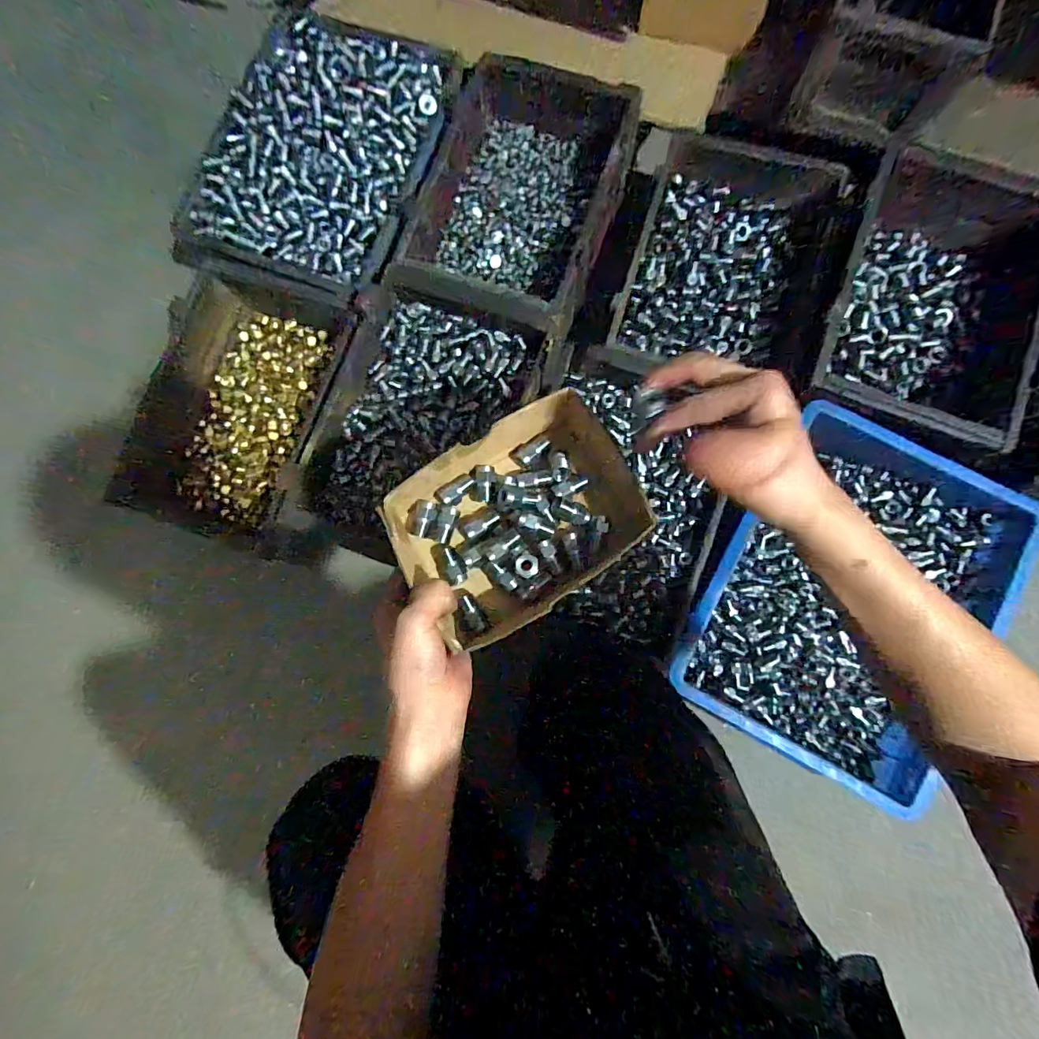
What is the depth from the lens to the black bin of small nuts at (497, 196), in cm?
67.5
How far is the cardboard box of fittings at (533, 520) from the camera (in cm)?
35.8
